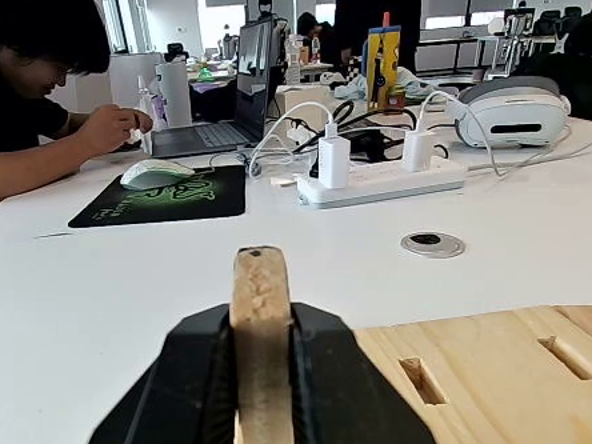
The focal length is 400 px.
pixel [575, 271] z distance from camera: 34.1 centimetres
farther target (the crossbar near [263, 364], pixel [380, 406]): the crossbar near [263, 364]
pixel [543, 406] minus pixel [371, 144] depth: -47.8 centimetres
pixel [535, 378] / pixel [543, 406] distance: 1.8 centimetres
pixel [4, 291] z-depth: 33.2 centimetres
